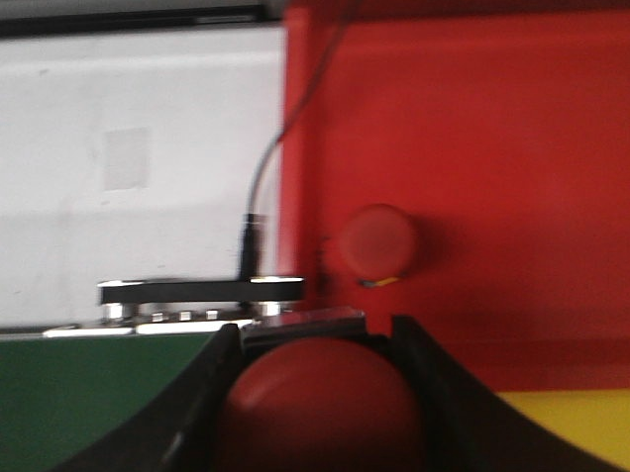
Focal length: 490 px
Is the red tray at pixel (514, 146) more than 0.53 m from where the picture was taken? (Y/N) N
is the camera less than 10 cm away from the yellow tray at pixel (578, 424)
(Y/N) N
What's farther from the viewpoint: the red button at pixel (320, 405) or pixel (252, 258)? pixel (252, 258)
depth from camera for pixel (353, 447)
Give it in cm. 8.4
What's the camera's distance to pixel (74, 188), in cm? 32.4
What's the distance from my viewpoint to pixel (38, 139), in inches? 13.0
